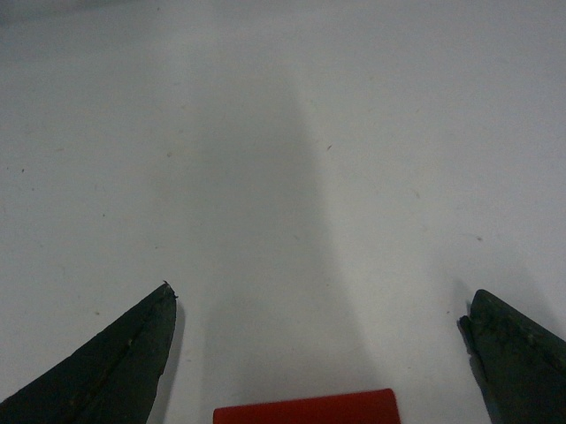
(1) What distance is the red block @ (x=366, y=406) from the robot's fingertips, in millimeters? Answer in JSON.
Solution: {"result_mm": 30}
